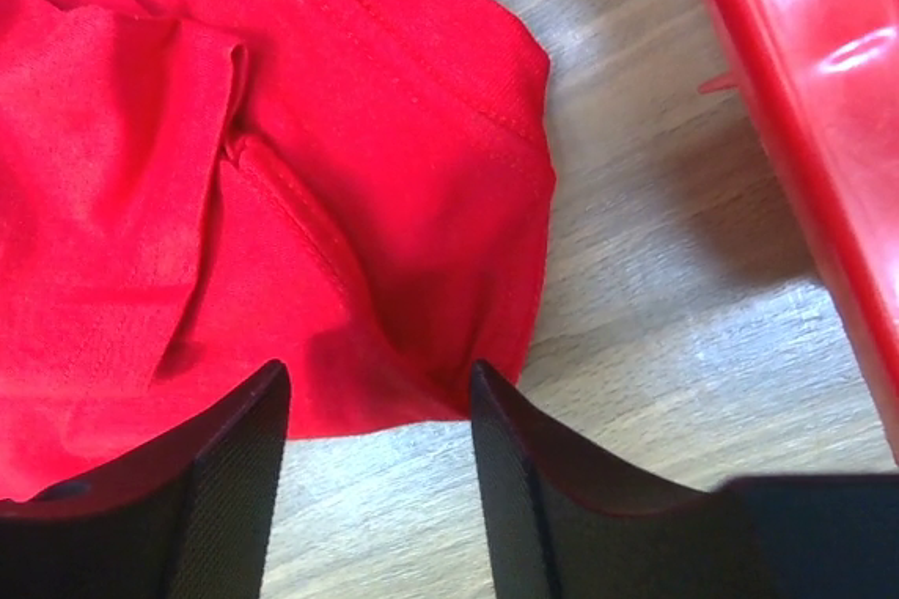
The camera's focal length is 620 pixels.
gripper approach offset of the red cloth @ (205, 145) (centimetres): 4
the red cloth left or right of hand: left
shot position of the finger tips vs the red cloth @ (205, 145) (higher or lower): lower
